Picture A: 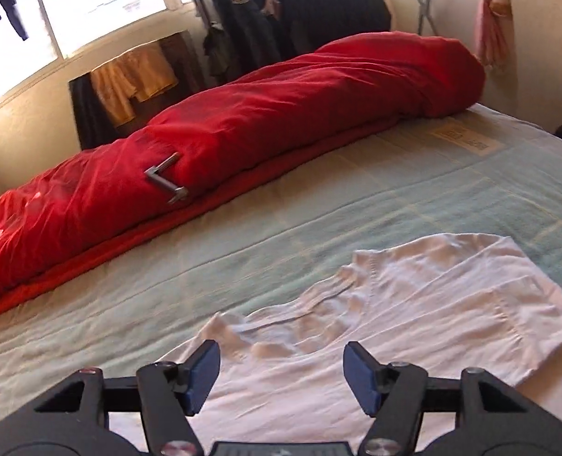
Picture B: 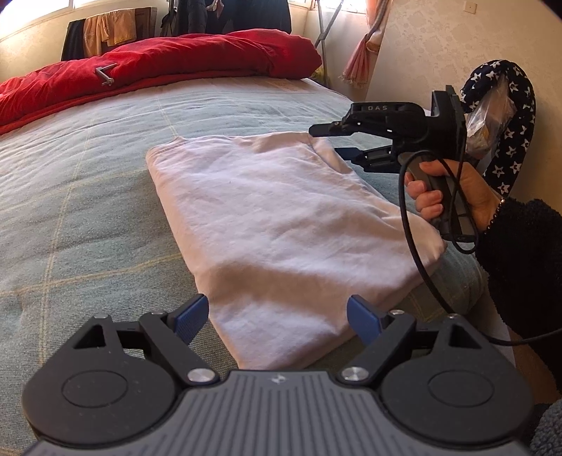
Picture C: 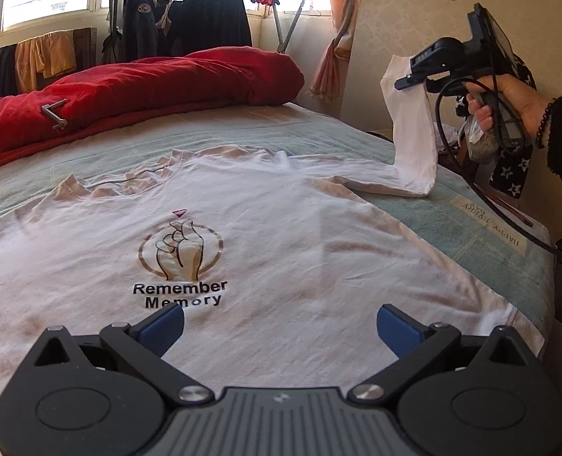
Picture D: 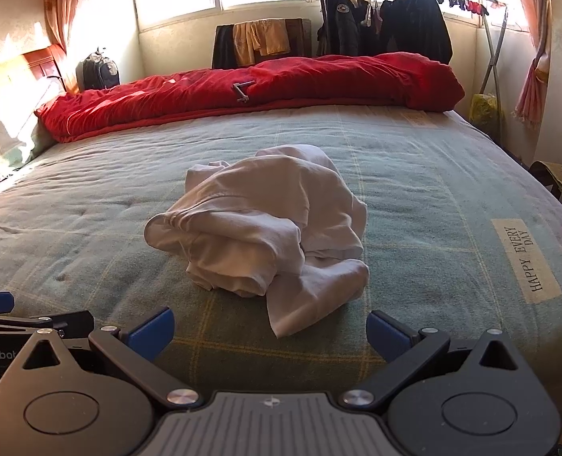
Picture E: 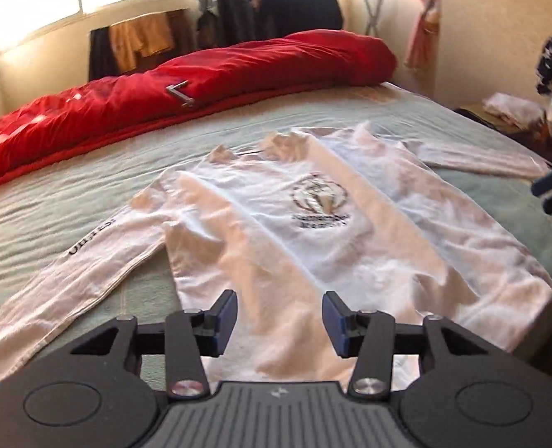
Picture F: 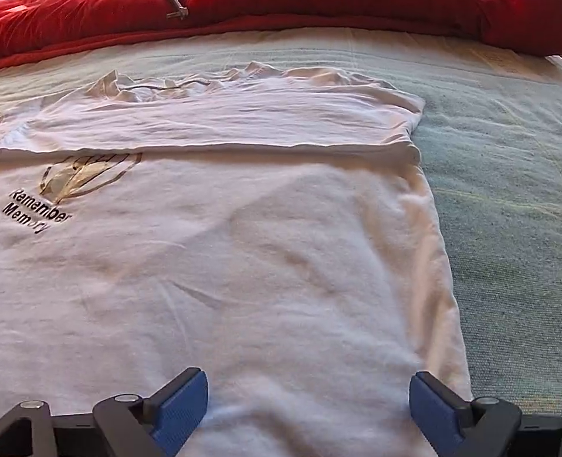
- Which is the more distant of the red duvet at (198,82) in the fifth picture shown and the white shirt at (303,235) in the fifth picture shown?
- the red duvet
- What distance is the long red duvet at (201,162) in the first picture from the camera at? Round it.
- 60 cm
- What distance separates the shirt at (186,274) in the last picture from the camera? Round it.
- 20 cm
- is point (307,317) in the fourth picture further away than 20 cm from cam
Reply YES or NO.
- YES
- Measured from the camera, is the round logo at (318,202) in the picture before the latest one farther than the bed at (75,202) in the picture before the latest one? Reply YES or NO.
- NO
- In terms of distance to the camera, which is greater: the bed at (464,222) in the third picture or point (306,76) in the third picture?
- point (306,76) in the third picture
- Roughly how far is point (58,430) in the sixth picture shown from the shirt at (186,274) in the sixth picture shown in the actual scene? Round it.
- 13 cm
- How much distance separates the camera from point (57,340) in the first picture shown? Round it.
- 43 cm
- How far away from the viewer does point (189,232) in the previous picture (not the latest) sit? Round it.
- 36 cm
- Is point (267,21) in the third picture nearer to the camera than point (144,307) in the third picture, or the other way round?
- point (144,307) in the third picture
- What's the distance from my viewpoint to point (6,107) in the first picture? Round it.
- 164 cm
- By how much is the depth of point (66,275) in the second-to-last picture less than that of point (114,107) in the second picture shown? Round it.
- 14 cm
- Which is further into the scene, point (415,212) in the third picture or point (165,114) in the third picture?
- point (165,114) in the third picture
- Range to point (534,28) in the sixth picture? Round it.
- 64 cm
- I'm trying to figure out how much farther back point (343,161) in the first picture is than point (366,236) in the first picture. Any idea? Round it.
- 18 cm
